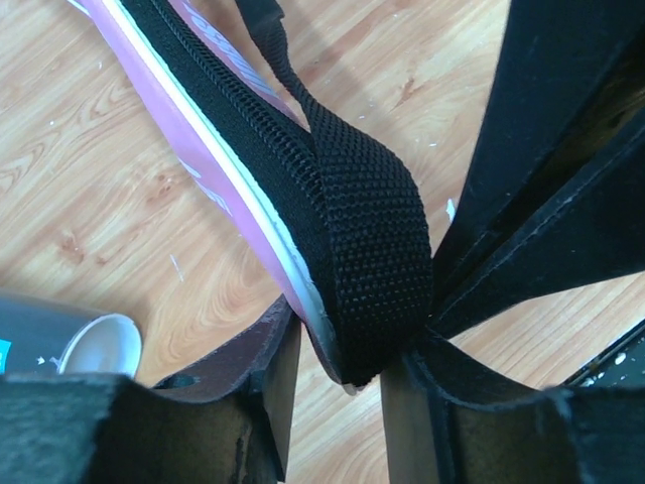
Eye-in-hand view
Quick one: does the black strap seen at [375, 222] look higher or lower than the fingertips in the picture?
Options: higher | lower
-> higher
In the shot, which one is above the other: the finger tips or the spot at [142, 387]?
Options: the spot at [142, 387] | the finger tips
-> the finger tips
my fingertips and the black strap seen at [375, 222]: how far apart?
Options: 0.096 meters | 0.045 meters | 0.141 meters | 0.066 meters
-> 0.066 meters
